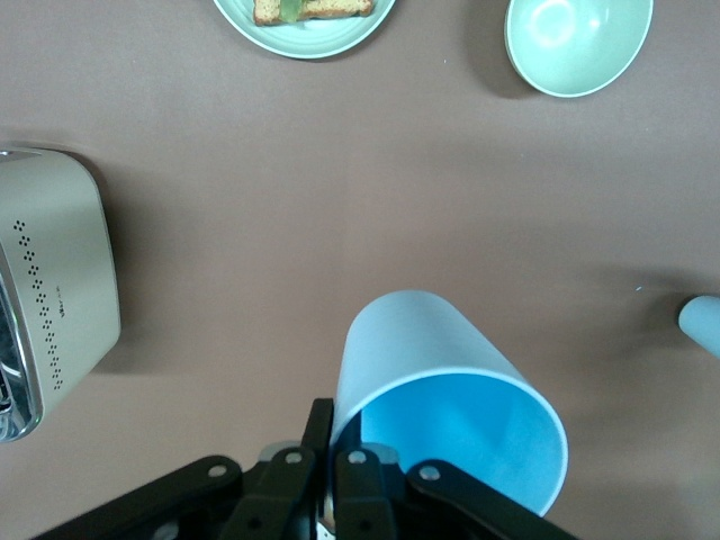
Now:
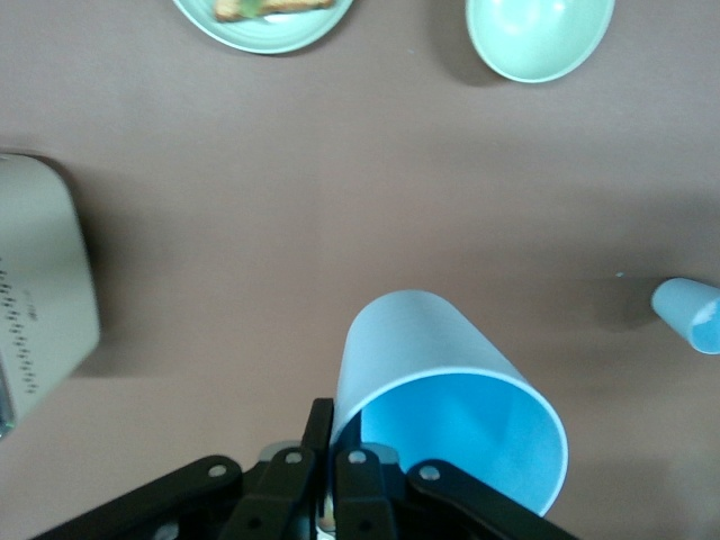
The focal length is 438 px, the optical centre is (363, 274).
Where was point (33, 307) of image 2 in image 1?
[61, 303]
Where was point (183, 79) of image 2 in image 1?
[217, 80]
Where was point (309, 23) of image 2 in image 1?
[347, 29]
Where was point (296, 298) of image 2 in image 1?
[317, 301]
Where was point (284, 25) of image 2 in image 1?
[321, 31]
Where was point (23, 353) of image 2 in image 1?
[51, 349]
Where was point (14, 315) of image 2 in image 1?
[44, 311]
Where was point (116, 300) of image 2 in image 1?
[137, 297]
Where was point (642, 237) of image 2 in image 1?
[663, 253]
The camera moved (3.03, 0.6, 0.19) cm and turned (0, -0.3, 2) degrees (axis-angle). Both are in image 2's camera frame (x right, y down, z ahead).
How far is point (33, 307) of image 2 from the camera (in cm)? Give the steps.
Match in image 1: (61, 303)
Lens distortion: small
Without the rotation = (61, 303) rotated by (0, 0.3, -2) degrees = (66, 313)
Shift in x = 66 - 33 = 33 px
Pixels from centre = 66 - 363 = -297 px
Depth = (focal length × move right - pixels from centre × move ahead) / shift = (438 × 3.03 - (-297) × 0.19) / 33 = (1327.14 - (-56.43)) / 33 = 1383.57 / 33 = 41.9 cm
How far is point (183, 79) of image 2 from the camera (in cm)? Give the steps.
Match in image 1: (217, 80)
Lens distortion: small
Without the rotation = (217, 80) rotated by (0, 0.3, -2) degrees = (213, 86)
Shift in x = 213 - 183 = 30 px
Pixels from centre = 213 - 363 = -150 px
Depth = (focal length × move right - pixels from centre × move ahead) / shift = (438 × 3.03 - (-150) × 0.19) / 30 = (1327.14 - (-28.5)) / 30 = 1355.64 / 30 = 45.2 cm
